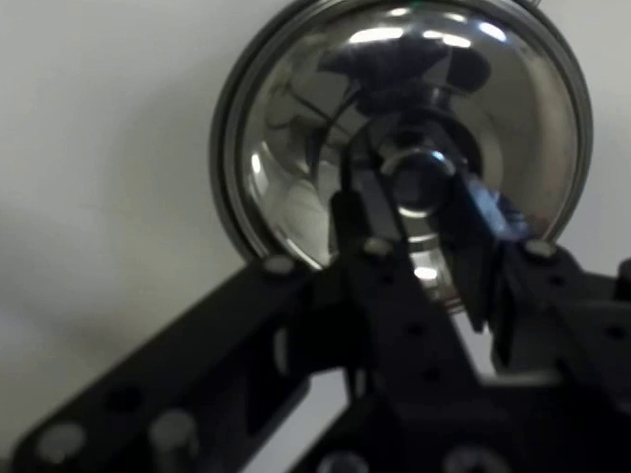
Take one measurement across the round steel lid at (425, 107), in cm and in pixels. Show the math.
Real span ≈ 10.2 cm
Opposite edges: (212, 134), (586, 87)
Apparent span = √((586 − 212)² + (134 − 87)²) = 377 px
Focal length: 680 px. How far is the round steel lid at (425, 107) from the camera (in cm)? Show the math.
Depth = focal length × real span ÷ apparent span = 680 × 10.2 ÷ 377 = 18.4 cm
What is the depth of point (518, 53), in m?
0.177
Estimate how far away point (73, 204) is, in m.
0.223
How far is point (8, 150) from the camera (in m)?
0.216
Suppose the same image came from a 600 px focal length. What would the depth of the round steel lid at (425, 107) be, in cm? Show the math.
Depth = focal length × real span ÷ apparent span = 600 × 10.2 ÷ 377 = 16.2 cm
